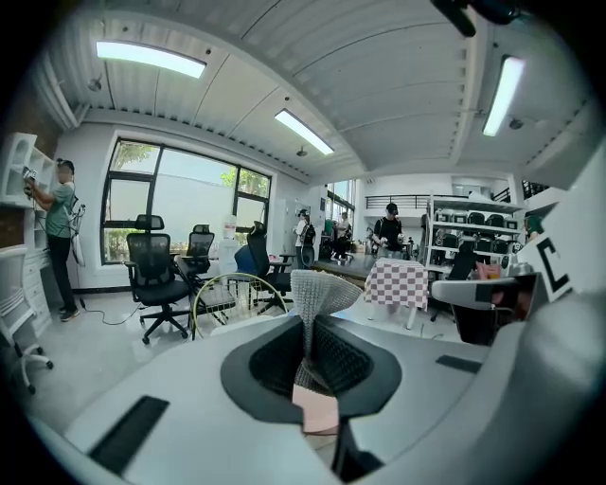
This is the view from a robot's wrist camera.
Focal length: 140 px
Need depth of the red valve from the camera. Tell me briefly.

This image doesn't seem to have a red valve in it.

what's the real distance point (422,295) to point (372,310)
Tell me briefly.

About 0.68 m.

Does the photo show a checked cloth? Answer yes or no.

yes

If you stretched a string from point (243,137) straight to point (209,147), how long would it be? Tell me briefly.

It's about 0.69 m.

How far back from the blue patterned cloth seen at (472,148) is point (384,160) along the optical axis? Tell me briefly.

I can't spot any blue patterned cloth.

